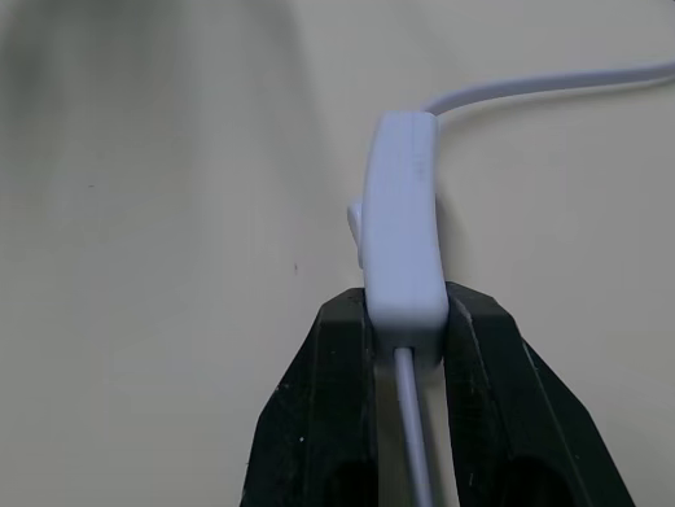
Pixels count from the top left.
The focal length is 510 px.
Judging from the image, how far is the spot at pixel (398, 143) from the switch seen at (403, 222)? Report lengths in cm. 2.3 cm
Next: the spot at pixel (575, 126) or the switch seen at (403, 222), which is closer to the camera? the switch seen at (403, 222)
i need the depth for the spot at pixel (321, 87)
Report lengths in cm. 17.6 cm
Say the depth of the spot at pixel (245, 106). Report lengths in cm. 17.1 cm
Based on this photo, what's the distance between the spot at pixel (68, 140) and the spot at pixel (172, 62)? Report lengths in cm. 4.8 cm
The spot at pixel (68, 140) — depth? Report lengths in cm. 16.3 cm
